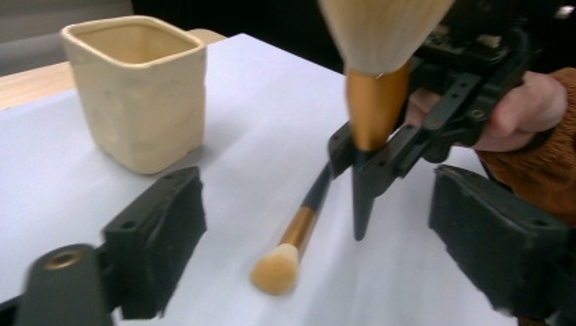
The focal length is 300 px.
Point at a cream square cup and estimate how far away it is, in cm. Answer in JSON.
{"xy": [162, 125], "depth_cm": 23.7}
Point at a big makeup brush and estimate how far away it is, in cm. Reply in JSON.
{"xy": [275, 270], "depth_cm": 20.3}
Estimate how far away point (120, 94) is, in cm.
20.8
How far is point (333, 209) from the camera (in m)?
0.286
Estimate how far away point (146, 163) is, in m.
0.252
